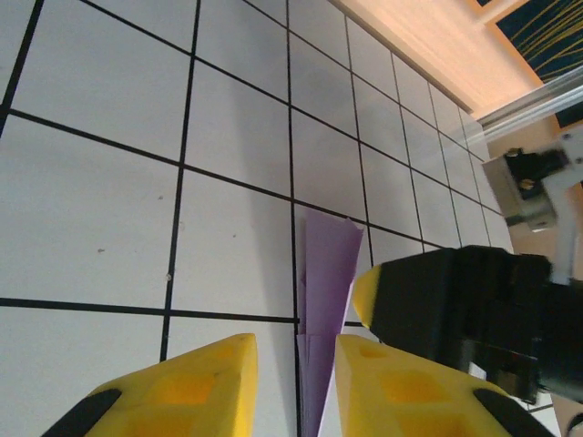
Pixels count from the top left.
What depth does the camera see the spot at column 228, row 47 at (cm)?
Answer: 31.5 cm or so.
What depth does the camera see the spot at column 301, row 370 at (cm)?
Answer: 26.2 cm or so.
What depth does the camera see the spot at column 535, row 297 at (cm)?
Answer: 14.5 cm or so.
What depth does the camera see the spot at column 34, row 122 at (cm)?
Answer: 19.8 cm or so.
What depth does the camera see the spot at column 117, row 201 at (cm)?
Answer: 21.4 cm or so.
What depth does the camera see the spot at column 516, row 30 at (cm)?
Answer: 55.1 cm or so.
